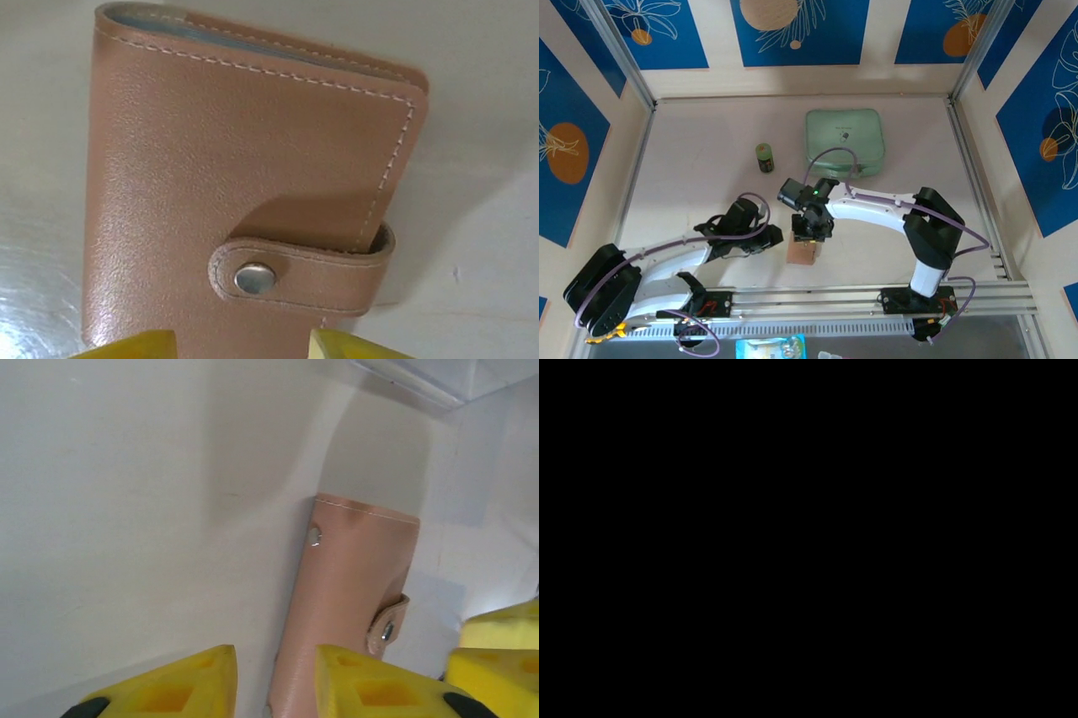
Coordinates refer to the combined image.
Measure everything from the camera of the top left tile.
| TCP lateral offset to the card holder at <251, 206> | right by 0.2 centimetres |
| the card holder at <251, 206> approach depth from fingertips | 3.1 centimetres |
